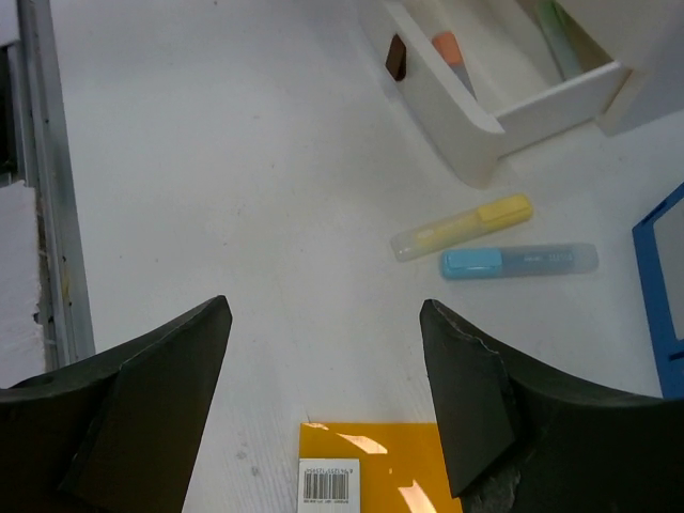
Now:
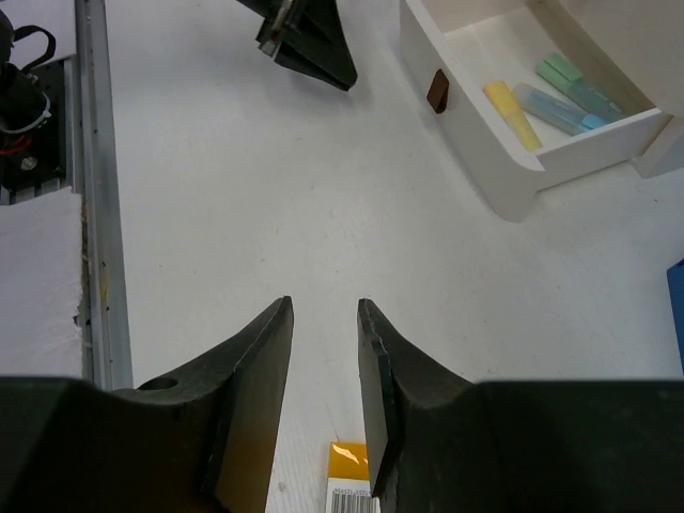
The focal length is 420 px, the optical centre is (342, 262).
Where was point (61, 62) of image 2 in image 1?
[4, 49]
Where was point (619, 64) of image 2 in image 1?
[577, 18]
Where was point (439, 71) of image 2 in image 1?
[396, 36]
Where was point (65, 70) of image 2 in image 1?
[9, 57]
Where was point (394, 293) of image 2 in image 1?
[361, 269]
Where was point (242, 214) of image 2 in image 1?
[202, 198]
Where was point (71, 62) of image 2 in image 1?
[15, 49]
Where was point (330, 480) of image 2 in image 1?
[302, 460]
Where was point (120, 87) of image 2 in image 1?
[69, 72]
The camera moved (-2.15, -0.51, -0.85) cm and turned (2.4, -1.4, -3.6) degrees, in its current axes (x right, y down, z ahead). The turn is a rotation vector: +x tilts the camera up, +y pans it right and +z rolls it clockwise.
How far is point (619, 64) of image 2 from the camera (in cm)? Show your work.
In image 1: (577, 18)
Lens distortion: small
Corrected for the turn = (577, 18) rotated by (-2.4, 1.4, 3.6) degrees = (599, 53)
Parallax in x = 599 - 619 = -20 px
Pixels from centre = 599 - 342 = 257 px
Depth = (focal length * move right - pixels from centre * move ahead) / parallax = (420 * (-2.15) - 257 * (-0.85)) / (-20) = (-903 - (-218.45)) / (-20) = -684.55 / (-20) = 34.2 cm
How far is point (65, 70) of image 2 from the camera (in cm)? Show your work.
In image 1: (9, 57)
Lens distortion: small
Corrected for the turn = (9, 57) rotated by (-2.4, 1.4, 3.6) degrees = (44, 63)
Parallax in x = 44 - 65 = -21 px
Pixels from centre = 44 - 342 = -298 px
Depth = (focal length * move right - pixels from centre * move ahead) / parallax = (420 * (-2.15) - (-298) * (-0.85)) / (-21) = (-903 - 253.3) / (-21) = -1156.3 / (-21) = 55.1 cm
